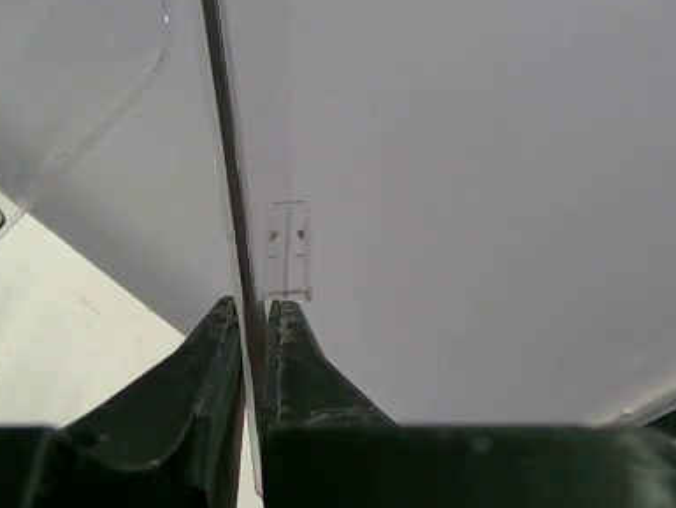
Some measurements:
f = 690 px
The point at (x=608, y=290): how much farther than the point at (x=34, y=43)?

~5.9 inches

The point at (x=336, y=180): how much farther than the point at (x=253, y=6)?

~3.7 inches

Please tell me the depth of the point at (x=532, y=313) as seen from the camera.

~30.7 inches

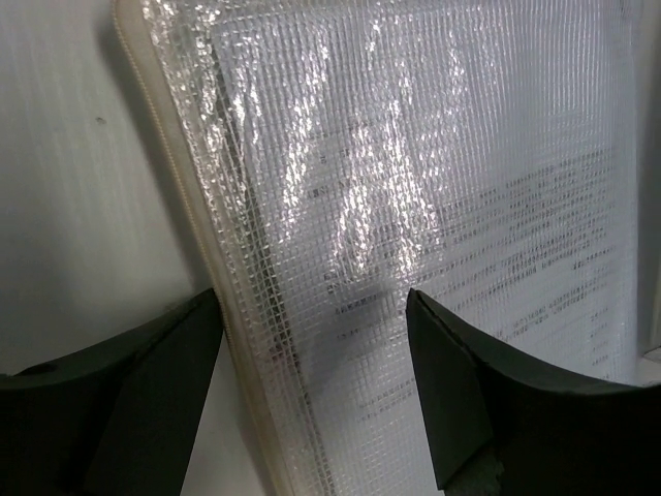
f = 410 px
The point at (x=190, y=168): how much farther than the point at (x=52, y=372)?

~2.6 inches

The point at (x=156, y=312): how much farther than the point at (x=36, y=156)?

~0.9 inches

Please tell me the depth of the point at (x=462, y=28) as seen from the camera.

~6.8 inches

